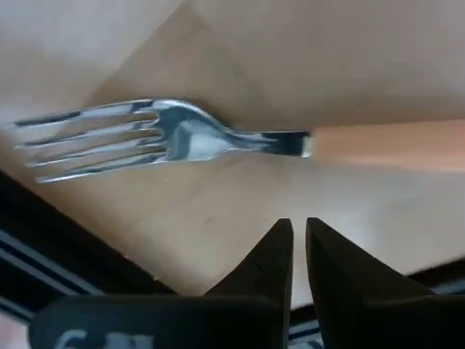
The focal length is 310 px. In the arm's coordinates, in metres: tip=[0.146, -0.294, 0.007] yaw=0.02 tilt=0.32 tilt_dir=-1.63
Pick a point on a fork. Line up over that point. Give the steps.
Fork: pixel (271, 142)
Going straight down, the gripper lands at: (290, 189)
Error right in the picture ~ -0.008 m
Error up in the picture ~ 0.023 m
Picture right, in the arm's axes = (cos(yaw), sin(yaw)) = (cos(0.02), sin(0.02)) = (1.000, 0.020)
Picture up, in the arm's axes = (-sin(yaw), cos(yaw)) = (-0.020, 1.000)
Move = error right * picture right + error up * picture up = -0.008 * (1.000, 0.020) + 0.023 * (-0.020, 1.000) = (-0.008, 0.023) m
New position = tip + move = (0.146, -0.294) + (-0.008, 0.023) = (0.138, -0.271) m
Distance to move = sqrt((-0.008)**2 + 0.023**2) = 0.024 m
Lined up to begin with (within 0.02 m)? 0.024 >= 0.02, so no
